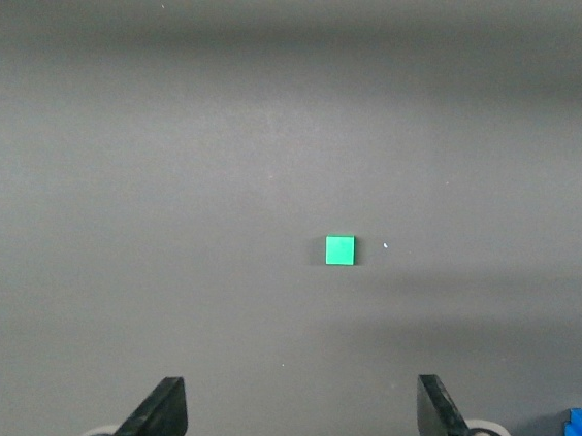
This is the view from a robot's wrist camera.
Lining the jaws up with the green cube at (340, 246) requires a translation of 2.5 cm to the right and 3.8 cm up.
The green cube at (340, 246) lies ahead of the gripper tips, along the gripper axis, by 35.1 cm.
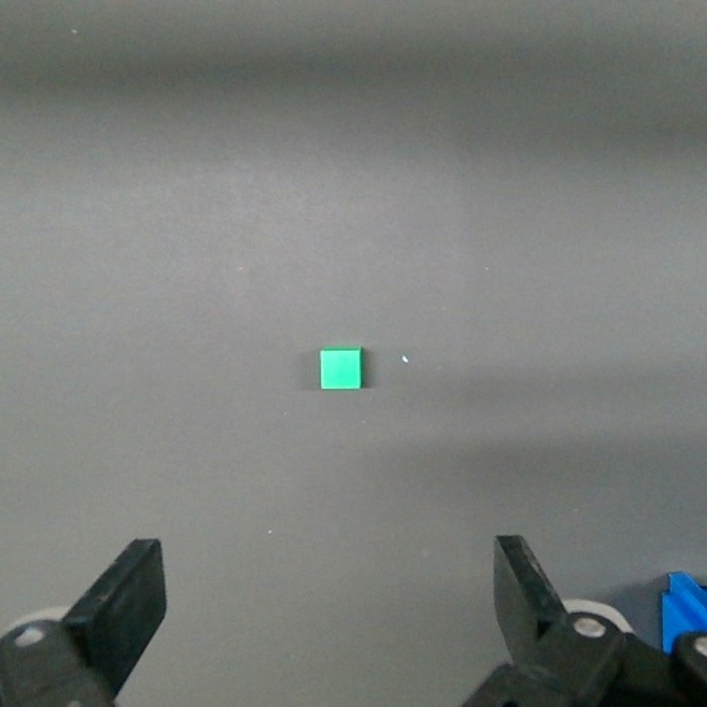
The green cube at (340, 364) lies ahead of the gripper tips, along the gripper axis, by 35.8 cm.
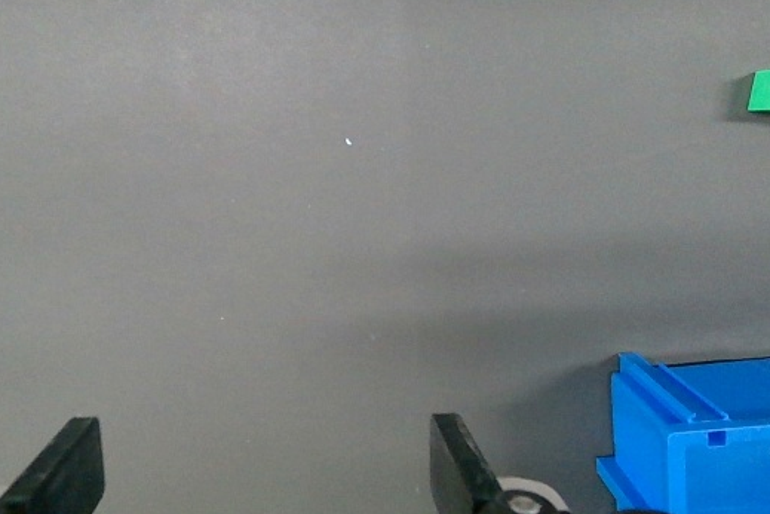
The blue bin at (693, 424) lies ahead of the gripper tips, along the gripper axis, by 27.4 cm.
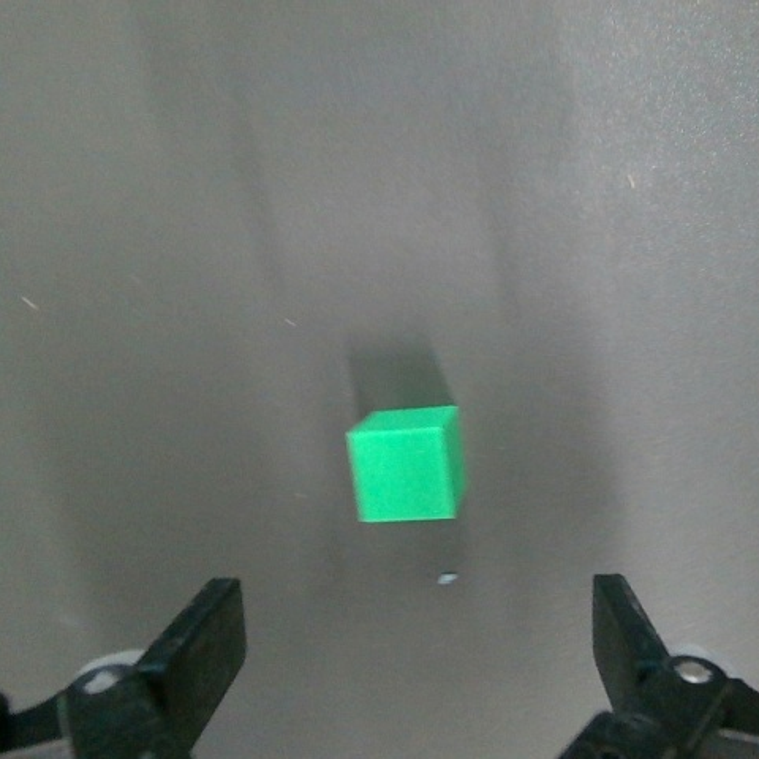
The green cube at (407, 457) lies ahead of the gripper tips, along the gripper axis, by 6.1 cm.
